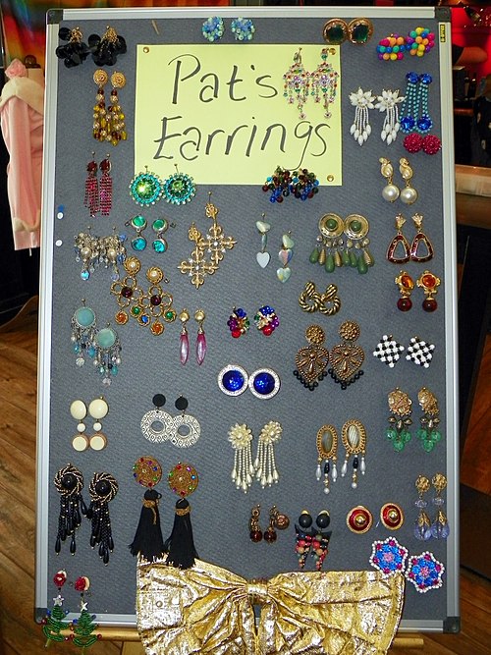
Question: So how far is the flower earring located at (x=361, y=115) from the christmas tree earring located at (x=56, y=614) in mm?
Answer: about 686 mm

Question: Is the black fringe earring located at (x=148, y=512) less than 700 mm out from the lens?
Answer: nope

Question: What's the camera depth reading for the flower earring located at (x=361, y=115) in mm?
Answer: about 1118 mm

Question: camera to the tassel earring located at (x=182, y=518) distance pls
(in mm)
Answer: about 1141 mm

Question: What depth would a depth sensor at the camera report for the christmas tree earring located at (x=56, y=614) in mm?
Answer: about 1145 mm

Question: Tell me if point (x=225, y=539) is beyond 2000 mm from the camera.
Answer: nope

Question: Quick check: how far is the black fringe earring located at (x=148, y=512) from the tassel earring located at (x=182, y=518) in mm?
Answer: about 40 mm

